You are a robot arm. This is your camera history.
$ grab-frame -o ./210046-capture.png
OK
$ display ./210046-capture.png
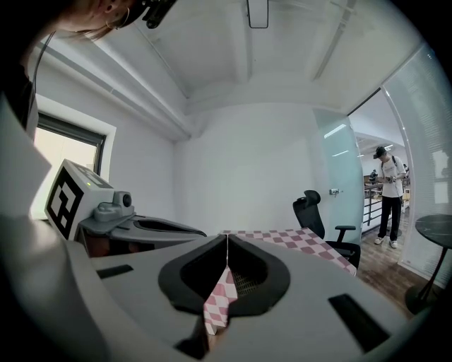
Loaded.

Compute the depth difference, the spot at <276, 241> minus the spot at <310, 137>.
around -0.65 m
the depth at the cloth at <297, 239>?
around 0.62 m
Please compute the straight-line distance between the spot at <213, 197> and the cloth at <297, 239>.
around 1.17 m
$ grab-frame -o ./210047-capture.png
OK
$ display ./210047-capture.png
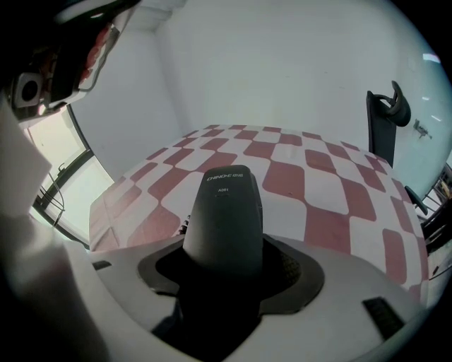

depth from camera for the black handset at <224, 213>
around 0.09 m
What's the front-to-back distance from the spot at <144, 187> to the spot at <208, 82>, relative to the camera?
around 0.17 m
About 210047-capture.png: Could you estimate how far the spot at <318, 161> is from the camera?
around 0.18 m
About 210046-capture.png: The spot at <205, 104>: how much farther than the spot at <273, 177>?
around 0.32 m
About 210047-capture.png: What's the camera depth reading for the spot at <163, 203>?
around 0.16 m
